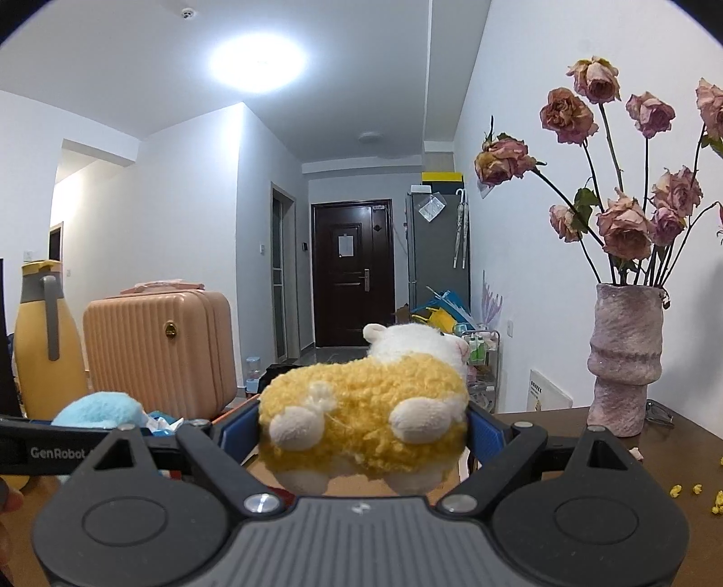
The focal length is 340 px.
How do the spot at 123,382 and the spot at 323,411 compare, which is closer to the camera?
1: the spot at 123,382
2: the spot at 323,411
2
Estimate the camera's range to the spot at 395,80.
1: 4547 mm
2: 2218 mm
3: 19111 mm
4: 9322 mm
2
Find the distance between the spot at 301,415 and the camera.
1: 190 mm
2: 61 mm
3: 108 mm
3
Calculate the distance from the spot at 328,124 to the spot at 427,365.
1: 2269 mm
2: 1387 mm
3: 3713 mm
3
Where along the depth axis is the spot at 328,124, counting from the camera?
1: 15024 mm
2: 6843 mm
3: 3117 mm
4: 1420 mm
3
Checking: how far is the spot at 395,80 from the spot at 323,411?
1: 2953 mm
2: 1506 mm
1
Would you say the spot at 619,337 is behind the spot at 427,365, depth-wise, from the camera's view?
1: Yes
2: No
1
